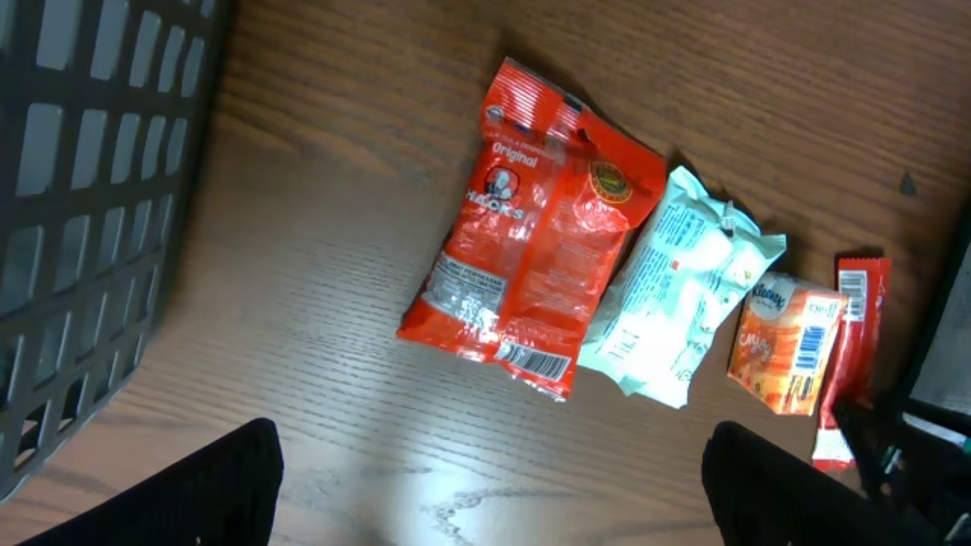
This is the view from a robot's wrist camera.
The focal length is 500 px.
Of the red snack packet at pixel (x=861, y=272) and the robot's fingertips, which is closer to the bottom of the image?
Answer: the robot's fingertips
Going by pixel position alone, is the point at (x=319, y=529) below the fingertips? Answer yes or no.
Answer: yes
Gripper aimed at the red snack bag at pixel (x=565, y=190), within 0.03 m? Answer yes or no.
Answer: no
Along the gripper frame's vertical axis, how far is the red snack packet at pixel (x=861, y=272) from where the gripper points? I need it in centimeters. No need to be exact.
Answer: 7 cm down
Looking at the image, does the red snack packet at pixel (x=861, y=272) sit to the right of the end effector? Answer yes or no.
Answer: yes
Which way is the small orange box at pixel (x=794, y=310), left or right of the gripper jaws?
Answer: right
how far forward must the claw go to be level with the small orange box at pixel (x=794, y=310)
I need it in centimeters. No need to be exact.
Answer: about 16 cm
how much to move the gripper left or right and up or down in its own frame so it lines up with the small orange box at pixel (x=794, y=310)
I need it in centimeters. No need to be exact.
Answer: 17 cm right; 6 cm down
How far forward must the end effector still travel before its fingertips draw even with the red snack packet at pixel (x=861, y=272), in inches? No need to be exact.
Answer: about 8 in
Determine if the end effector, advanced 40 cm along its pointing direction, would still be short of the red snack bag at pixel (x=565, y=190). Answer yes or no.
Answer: no
